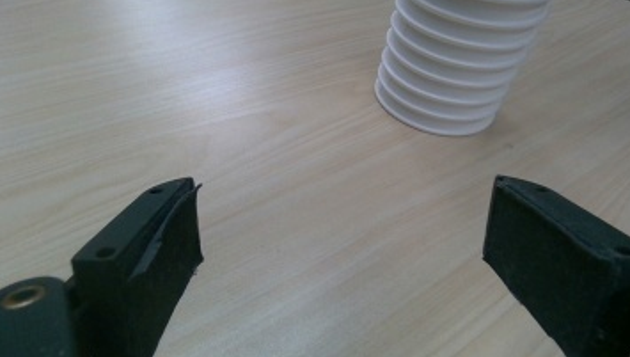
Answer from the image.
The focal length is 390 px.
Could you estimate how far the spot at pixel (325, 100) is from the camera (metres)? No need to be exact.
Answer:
Maybe 0.27 metres.
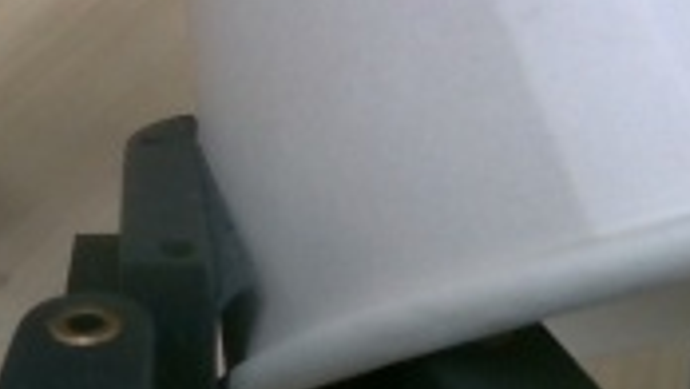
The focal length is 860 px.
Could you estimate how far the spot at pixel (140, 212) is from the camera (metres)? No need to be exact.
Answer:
Maybe 0.09 metres.
